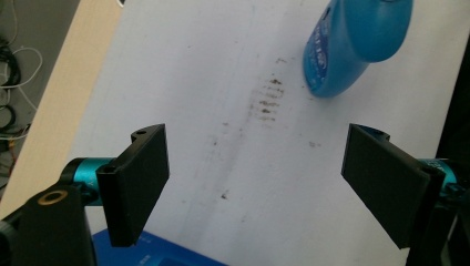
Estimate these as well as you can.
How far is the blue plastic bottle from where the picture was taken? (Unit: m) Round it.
0.20
